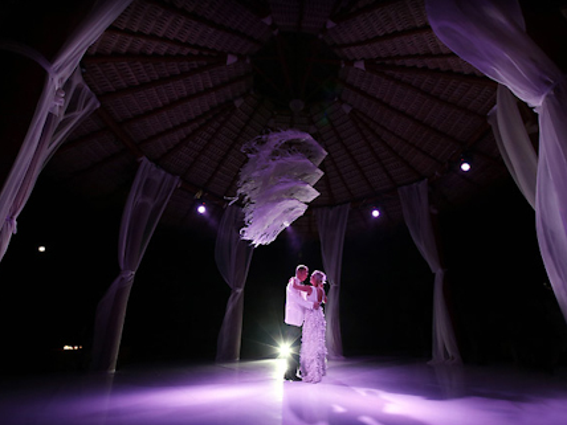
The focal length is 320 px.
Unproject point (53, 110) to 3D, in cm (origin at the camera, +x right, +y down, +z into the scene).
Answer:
(-160, -71, 241)

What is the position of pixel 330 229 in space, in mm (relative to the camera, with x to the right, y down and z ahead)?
(1050, 394, 6996)

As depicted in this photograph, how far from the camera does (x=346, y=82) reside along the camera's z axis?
4838mm

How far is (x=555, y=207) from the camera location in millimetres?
1646

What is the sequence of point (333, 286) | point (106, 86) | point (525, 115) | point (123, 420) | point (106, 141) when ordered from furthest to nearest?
point (333, 286) → point (106, 141) → point (106, 86) → point (525, 115) → point (123, 420)

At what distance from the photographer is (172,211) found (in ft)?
24.2

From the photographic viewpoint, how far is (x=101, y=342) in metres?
4.73

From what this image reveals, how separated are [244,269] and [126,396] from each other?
12.5ft

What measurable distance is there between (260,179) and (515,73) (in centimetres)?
219

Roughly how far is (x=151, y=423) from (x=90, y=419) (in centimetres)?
44

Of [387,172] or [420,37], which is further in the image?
[387,172]

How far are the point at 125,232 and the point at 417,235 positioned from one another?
199 inches

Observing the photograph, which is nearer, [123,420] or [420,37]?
[123,420]

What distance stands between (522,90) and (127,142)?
5162 mm

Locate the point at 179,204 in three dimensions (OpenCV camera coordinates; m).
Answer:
(-2.25, -0.15, 7.21)

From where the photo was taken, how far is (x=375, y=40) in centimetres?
395

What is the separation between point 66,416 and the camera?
217 cm

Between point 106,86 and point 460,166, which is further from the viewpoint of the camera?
point 460,166

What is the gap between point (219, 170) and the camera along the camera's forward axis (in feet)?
20.7

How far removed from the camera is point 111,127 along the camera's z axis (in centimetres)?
498

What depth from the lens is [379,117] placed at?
514cm

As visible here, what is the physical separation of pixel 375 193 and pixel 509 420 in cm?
518

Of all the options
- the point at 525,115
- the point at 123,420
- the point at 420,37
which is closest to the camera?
the point at 123,420
